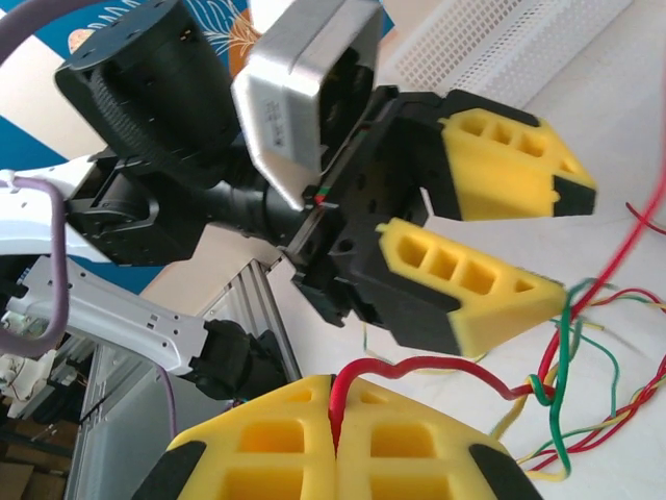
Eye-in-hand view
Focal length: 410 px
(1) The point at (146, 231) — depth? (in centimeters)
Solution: 23.0
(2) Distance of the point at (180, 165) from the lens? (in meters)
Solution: 0.191
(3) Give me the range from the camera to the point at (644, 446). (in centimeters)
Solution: 30.0
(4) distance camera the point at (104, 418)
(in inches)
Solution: 35.1
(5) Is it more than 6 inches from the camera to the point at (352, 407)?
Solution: No.
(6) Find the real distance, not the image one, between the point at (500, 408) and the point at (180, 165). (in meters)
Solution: 0.349
